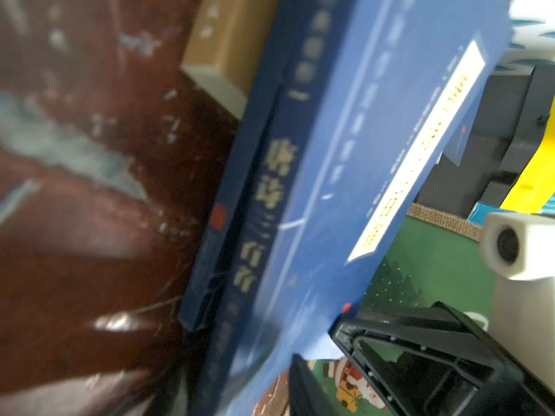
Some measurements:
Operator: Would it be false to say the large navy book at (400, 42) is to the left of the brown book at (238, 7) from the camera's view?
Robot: yes
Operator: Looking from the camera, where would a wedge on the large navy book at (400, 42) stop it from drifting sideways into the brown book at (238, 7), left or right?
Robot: left
